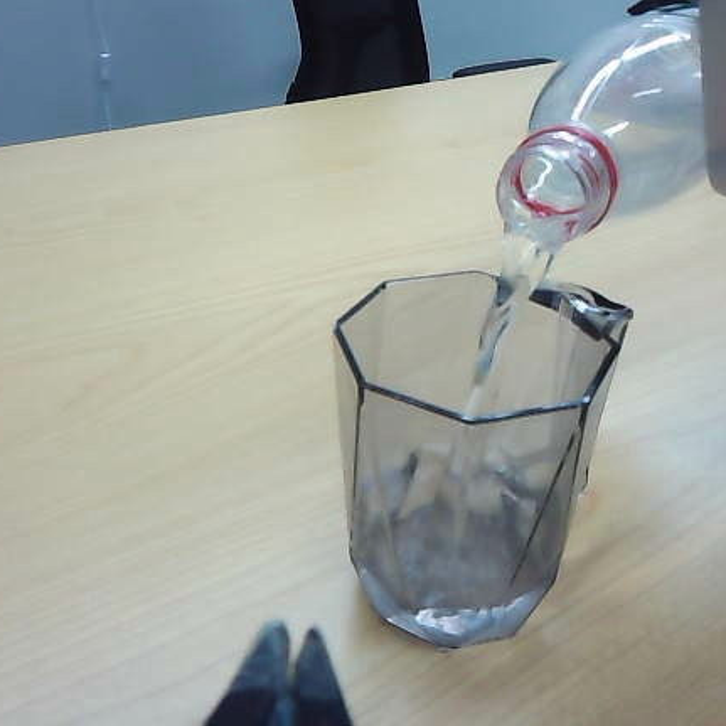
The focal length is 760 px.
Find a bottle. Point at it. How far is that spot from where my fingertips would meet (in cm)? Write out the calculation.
Where the fingertips would meet: at (293, 657), depth ≈ 9.5 cm
Bottle: at (613, 145), depth ≈ 22.8 cm
Forward = object depth − fingertip depth = 22.8 − 9.5 = 13.3 cm
Right of the fingertips ≈ 8.2 cm
Down from the fingertips ≈ -9.9 cm
Straight-line distance = √(forward² + right² + down²) = √(13.3² + 8.2² + (-9.9)²) = 18.5 cm
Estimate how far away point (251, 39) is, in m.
1.848
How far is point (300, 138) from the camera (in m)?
0.685
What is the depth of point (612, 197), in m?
0.232
